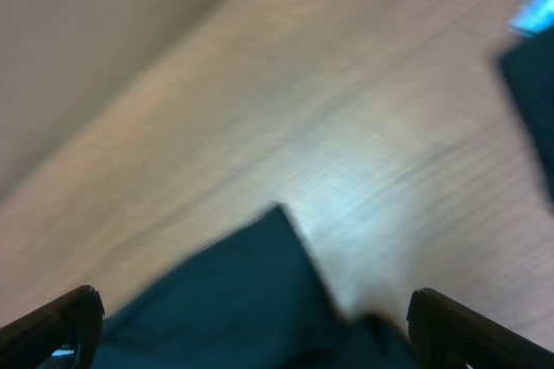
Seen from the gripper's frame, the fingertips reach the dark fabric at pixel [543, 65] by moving eight inches right, two inches up and seven inches forward.
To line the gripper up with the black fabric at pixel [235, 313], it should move one inch left and six inches down.
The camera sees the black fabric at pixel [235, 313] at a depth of twelve inches.
